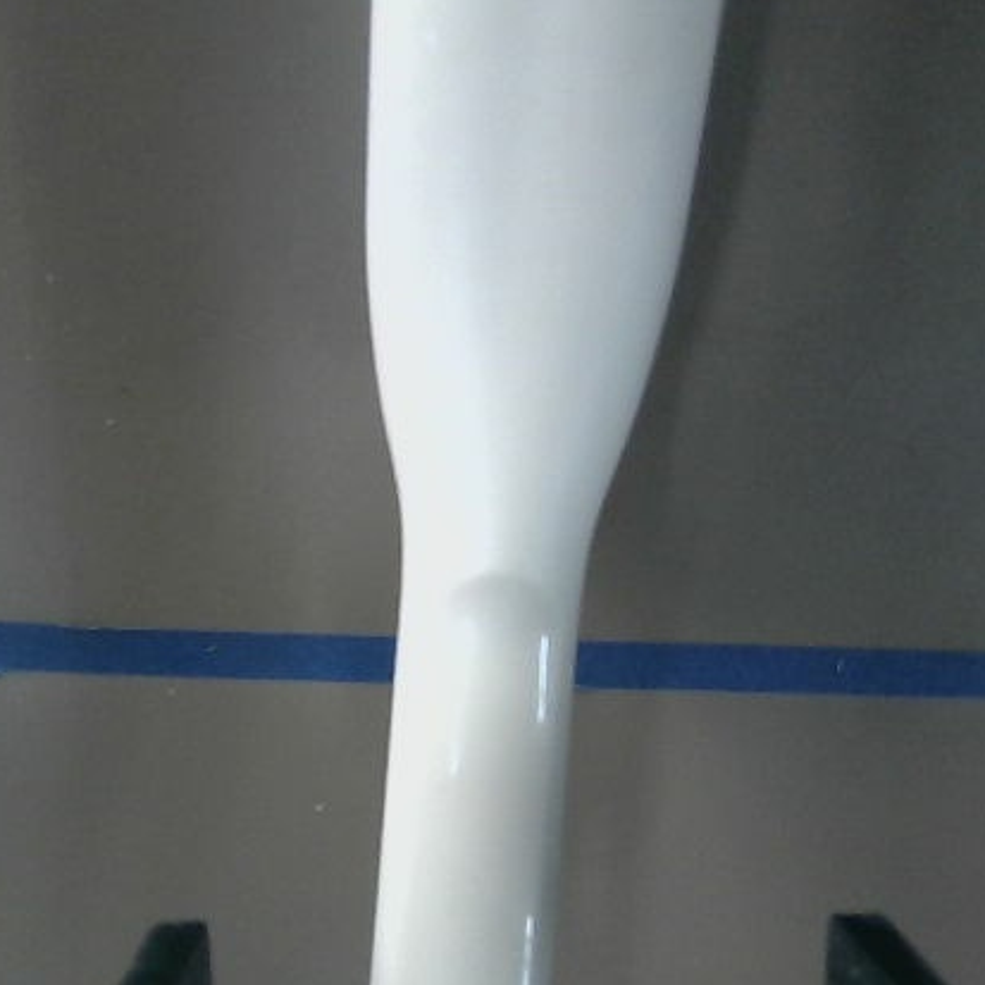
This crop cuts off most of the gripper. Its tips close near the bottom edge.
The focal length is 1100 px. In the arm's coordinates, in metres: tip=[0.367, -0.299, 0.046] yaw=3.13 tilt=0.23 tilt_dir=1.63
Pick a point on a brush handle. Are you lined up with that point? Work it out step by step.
Brush handle: pixel (502, 695)
Going straight down, the gripper lands at: (515, 957)
Gap right in the image: about -0.003 m
Gap up in the image: about 0.046 m
Image right, in the arm's axes = (cos(yaw), sin(yaw)) = (cos(3.13), sin(3.13)) = (-1.000, 0.012)
Image up, in the arm's axes = (-sin(yaw), cos(yaw)) = (-0.012, -1.000)
Move = gap right * image right + gap up * image up = -0.003 * (-1.000, 0.012) + 0.046 * (-0.012, -1.000) = (0.002, -0.046) m
New position = tip + move = (0.367, -0.299) + (0.002, -0.046) = (0.369, -0.345) m
Distance to move = sqrt(0.002^2 + (-0.046)^2) = 0.046 m
Lined up (within 0.02 m)? 0.046 >= 0.02, so no
